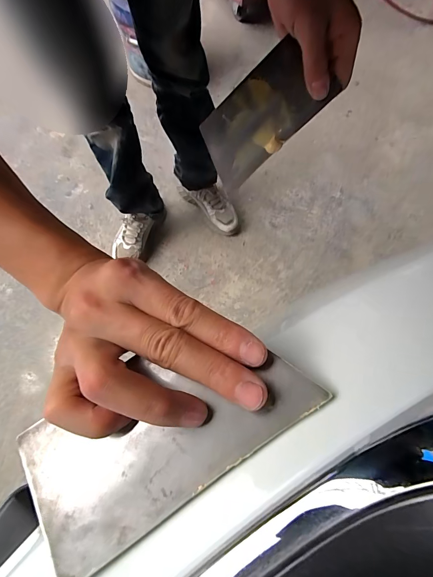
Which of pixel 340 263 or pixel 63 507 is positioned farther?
pixel 340 263

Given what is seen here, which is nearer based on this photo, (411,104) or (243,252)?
(243,252)

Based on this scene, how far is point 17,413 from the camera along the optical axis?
83.4cm

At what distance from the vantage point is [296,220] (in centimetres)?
103.7

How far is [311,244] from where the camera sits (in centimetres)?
101.2

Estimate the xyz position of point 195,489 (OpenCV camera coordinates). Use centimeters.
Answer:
(-0.9, 9.0, 14.1)

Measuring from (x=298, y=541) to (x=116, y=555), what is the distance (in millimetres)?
81

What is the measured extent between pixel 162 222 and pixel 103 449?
929 mm

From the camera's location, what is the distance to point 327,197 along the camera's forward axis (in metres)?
1.07

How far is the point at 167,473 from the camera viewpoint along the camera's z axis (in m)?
0.15

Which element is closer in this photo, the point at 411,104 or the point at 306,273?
the point at 306,273

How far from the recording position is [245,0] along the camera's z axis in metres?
1.20

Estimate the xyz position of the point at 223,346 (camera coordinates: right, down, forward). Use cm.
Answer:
(0.3, 2.8, 15.2)

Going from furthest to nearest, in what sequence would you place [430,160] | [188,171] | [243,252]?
[430,160] > [243,252] > [188,171]

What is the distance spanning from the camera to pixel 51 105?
108.7 centimetres

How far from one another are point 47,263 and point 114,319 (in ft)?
0.32

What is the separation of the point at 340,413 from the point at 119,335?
0.11 m

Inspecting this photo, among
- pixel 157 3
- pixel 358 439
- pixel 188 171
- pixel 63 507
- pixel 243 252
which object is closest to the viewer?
pixel 358 439

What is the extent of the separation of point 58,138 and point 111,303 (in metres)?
1.21

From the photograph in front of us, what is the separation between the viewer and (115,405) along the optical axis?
13.3 cm

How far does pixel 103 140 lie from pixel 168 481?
0.76 m

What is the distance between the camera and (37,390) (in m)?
0.86

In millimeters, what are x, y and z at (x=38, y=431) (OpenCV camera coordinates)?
(-94, 76, 167)
